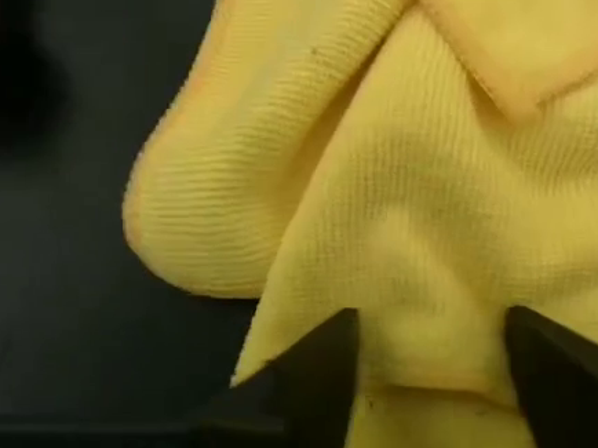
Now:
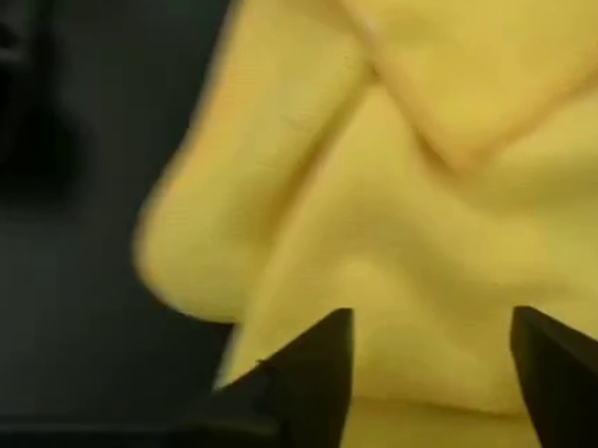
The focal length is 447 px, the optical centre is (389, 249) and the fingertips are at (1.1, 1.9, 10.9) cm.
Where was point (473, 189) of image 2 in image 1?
[529, 147]
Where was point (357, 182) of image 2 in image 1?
[392, 134]
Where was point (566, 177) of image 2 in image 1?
out of view
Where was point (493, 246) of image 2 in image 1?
[553, 214]
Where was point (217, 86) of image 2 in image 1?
[228, 10]
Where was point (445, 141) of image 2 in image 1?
[500, 86]
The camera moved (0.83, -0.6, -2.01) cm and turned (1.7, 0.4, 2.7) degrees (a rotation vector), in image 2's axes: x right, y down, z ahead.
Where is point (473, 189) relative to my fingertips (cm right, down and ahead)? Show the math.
In image 1: (529, 147)
Lens distortion: small
Without the rotation = (529, 147) rotated by (-1.7, -0.4, -2.7) degrees = (520, 155)
Parallax in x = 520 - 473 = 47 px
Pixels from centre = 520 - 389 = 131 px
Depth = (focal length × move right - pixels from centre × move ahead) / parallax = (447 × 0.83 - 131 × (-2.01)) / 47 = (371.01 - (-263.31)) / 47 = 634.32 / 47 = 13.5 cm
Right of the camera = (x - centre x) × depth / focal length = (473 - 389) × 13.5 / 447 = 2.5 cm
Down from the camera = (y - centre y) × depth / focal length = (189 - 249) × 13.5 / 447 = -1.8 cm
Offset = (right, down, depth) - fingertips = (2.5, -1.8, 13.5) - (1.1, 1.9, 10.9) = (1.4, -3.7, 2.6) cm
Is that point where the fingertips would close? no
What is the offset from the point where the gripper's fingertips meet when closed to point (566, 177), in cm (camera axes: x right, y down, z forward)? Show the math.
In image 1: out of view, so can't triangulate
Depth ≈ 12.9 cm
Right of the camera = (x - centre x) × depth / focal length = (566 - 389) × 12.9 / 447 = 5.1 cm
Down from the camera = (y - centre y) × depth / focal length = (177 - 249) × 12.9 / 447 = -2.1 cm
Offset = (right, down, depth) - fingertips = (5.1, -2.1, 12.9) - (1.1, 1.9, 10.9) = (4.0, -4.0, 2.0) cm
Is that point where the fingertips would close? no
